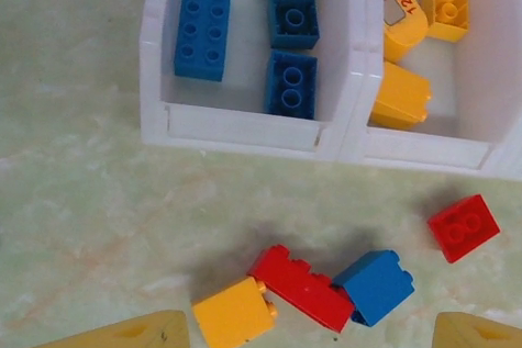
To hide the blue brick at [374, 287], which half of the photo should you cover, the right or left? Right.
Of the blue brick at [374, 287] and the yellow brick at [234, 315], how many sit further right in the photo than the yellow brick at [234, 315]: one or none? One.
